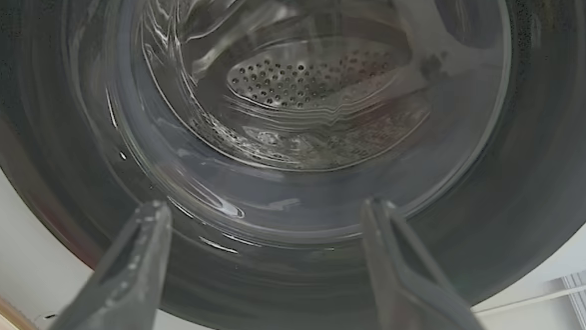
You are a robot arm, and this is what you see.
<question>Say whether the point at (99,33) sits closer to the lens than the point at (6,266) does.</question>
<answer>yes</answer>
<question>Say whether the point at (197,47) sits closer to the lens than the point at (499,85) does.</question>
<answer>no</answer>
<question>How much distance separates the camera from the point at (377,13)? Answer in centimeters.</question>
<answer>40.1</answer>
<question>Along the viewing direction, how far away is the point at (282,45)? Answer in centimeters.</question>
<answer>43.0</answer>
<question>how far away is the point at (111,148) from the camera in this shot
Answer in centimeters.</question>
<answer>42.2</answer>
